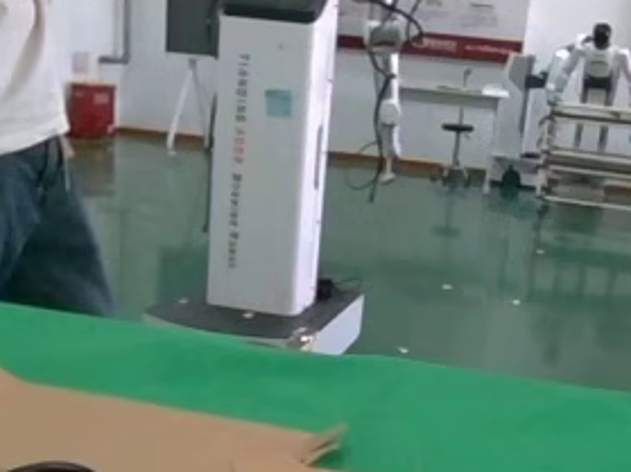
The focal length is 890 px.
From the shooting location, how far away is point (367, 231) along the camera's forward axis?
205.38 inches

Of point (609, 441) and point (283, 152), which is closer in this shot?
point (609, 441)

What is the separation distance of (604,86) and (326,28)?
4.41 m

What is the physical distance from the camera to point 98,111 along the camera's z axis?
6.96 metres

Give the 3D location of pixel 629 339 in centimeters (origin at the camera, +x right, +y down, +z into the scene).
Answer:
(134.2, 44.0, 365.1)

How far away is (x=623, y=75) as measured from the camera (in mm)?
6406

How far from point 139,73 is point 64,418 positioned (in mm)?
7060

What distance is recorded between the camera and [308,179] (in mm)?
2600

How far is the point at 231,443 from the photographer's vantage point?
1.994 feet

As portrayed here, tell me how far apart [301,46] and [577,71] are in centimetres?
446.1

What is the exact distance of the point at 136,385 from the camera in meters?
0.72

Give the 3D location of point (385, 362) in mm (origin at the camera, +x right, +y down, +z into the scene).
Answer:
(65, 117, 809)

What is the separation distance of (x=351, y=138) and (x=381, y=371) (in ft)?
18.36

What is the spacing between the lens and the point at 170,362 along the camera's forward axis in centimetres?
77.7

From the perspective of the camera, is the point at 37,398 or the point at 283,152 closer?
the point at 37,398

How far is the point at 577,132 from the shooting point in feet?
21.29

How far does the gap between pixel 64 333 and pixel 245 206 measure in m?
1.83

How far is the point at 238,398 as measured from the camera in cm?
70.8

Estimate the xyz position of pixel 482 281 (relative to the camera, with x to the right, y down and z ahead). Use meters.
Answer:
(0.834, 0.226, 4.363)

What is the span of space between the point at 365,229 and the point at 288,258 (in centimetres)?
267.4
